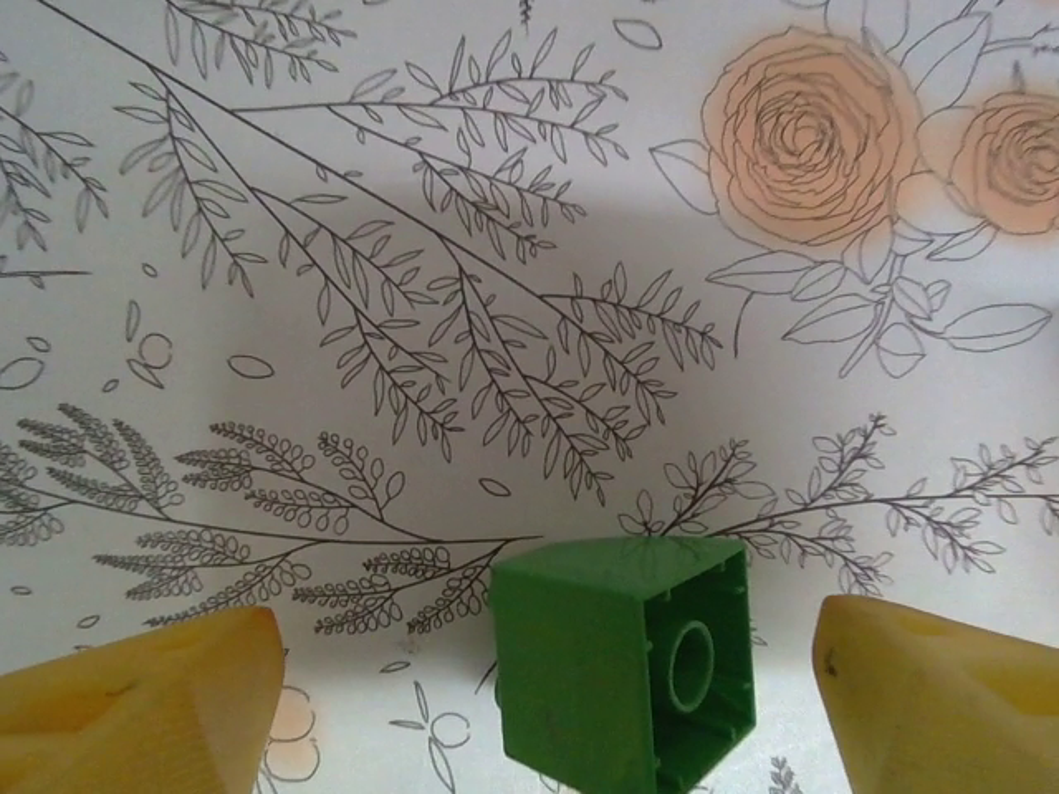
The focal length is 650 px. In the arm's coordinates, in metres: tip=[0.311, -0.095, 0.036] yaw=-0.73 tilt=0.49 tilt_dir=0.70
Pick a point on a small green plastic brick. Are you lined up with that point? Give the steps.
Small green plastic brick: at (626, 674)
Going straight down, the gripper lands at: (547, 633)
Error right in the picture ≈ 0.010 m
Error up in the picture ≈ -0.003 m
Picture right, in the arm's axes = (cos(yaw), sin(yaw)) = (cos(-0.73), sin(-0.73)) = (0.745, -0.667)
Picture up, in the arm's axes = (-sin(yaw), cos(yaw)) = (0.667, 0.745)
Move = error right * picture right + error up * picture up = 0.010 * (0.745, -0.667) + (-0.003) * (0.667, 0.745) = (0.005, -0.009) m
New position = tip + move = (0.311, -0.095) + (0.005, -0.009) = (0.316, -0.104) m
Length of the move = sqrt(0.005^2 + (-0.009)^2) = 0.010 m
Lined up (within 0.02 m)? 0.010 < 0.02, so yes
